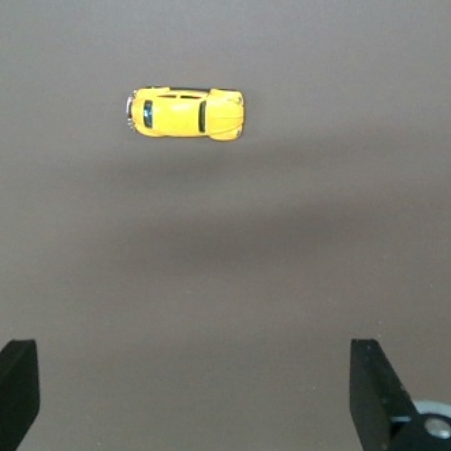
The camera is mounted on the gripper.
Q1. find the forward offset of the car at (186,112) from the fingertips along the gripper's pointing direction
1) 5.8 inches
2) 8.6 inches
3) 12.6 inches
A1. 3) 12.6 inches

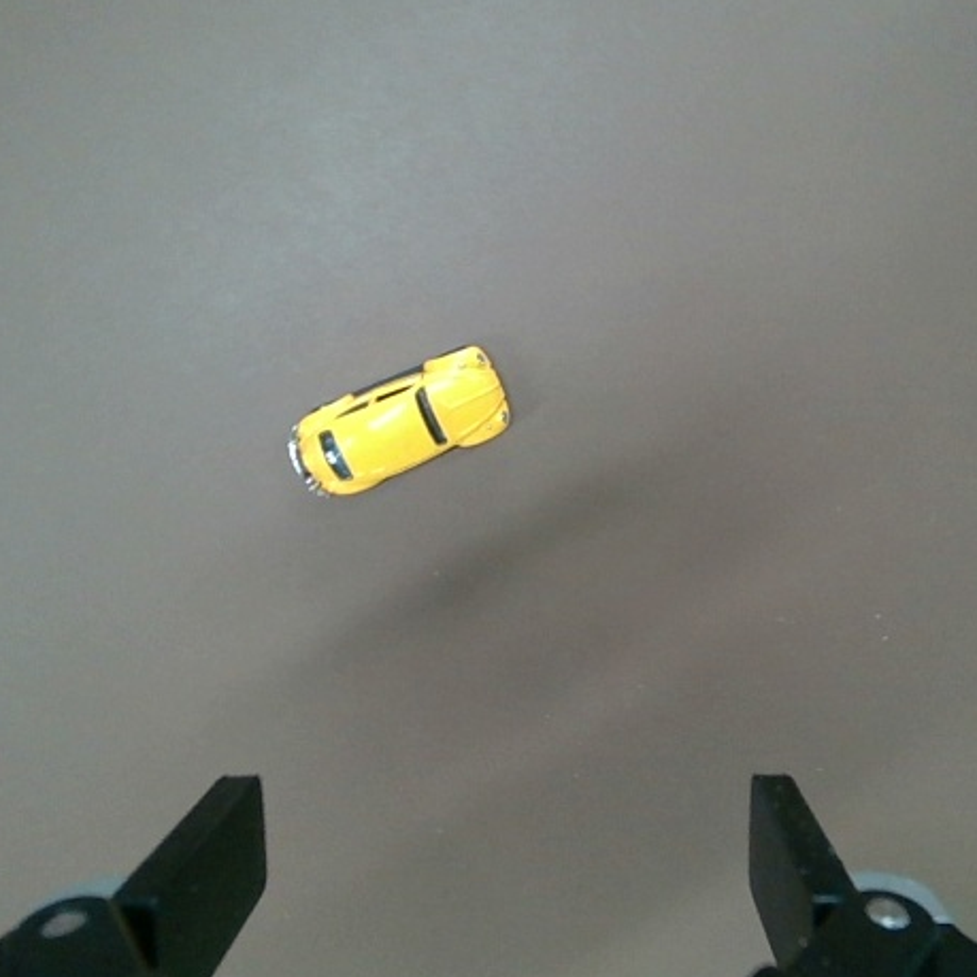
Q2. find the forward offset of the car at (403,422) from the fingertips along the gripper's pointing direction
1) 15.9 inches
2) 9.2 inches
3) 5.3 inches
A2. 2) 9.2 inches

